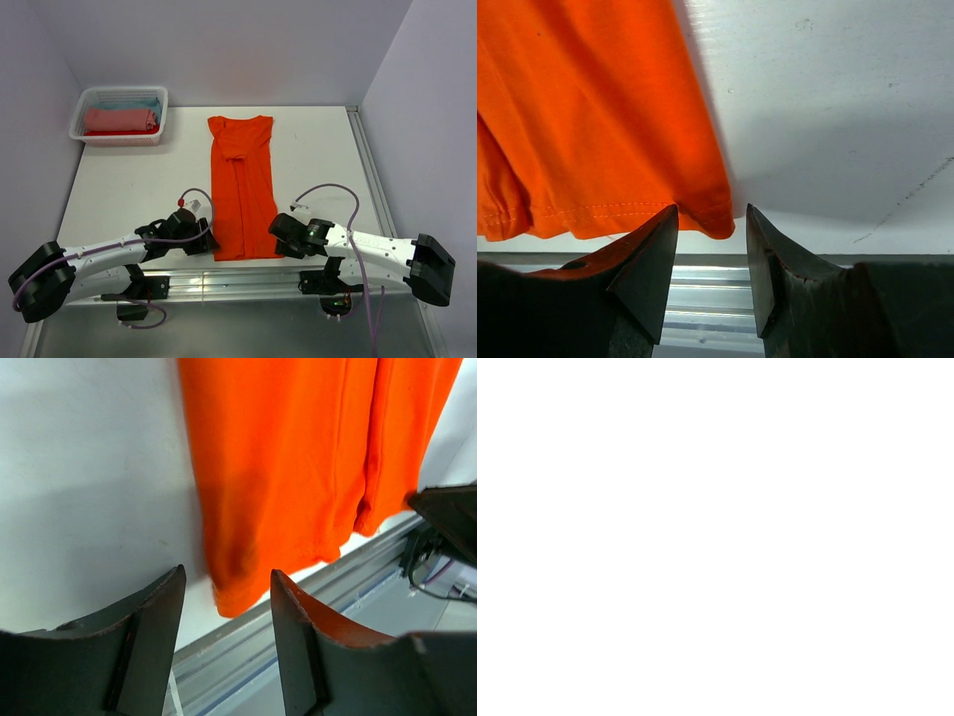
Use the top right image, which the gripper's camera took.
Query: Tell me the along-axis distance from the gripper's tips to the shirt at (596,112).
A) 0.018 meters B) 0.010 meters C) 0.031 meters
Result: C)
Query: Compute the lateral displacement of the shirt at (596,112) from the center of the fingertips.
A) right by 0.055 meters B) left by 0.055 meters
Result: B)
